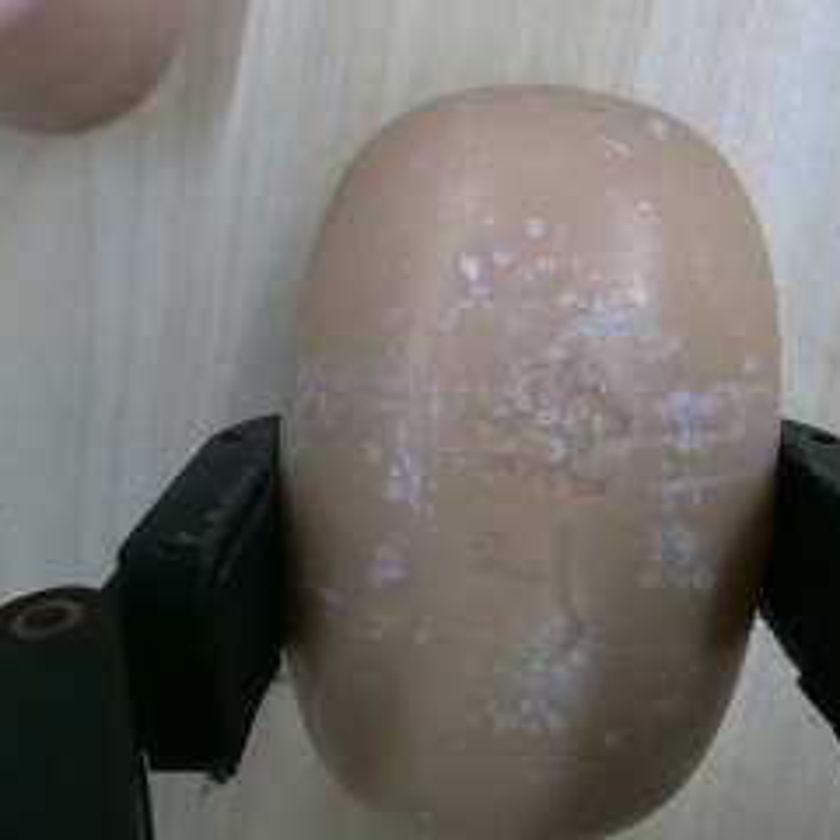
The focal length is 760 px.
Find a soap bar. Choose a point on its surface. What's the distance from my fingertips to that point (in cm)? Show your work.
Where the fingertips would meet: pixel (516, 470), depth ≈ 11.4 cm
Soap bar: pixel (530, 421), depth ≈ 7.2 cm
Forward = object depth - fingertip depth = 7.2 - 11.4 = -4.2 cm
Right of the fingertips ≈ -0.2 cm
Down from the fingertips ≈ -0.7 cm
Total distance = √(forward² + right² + down²) = √((-4.2)² + (-0.2)² + (-0.7)²) = 4.3 cm
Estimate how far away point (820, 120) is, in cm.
12.3
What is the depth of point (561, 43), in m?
0.121
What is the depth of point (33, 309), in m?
0.124
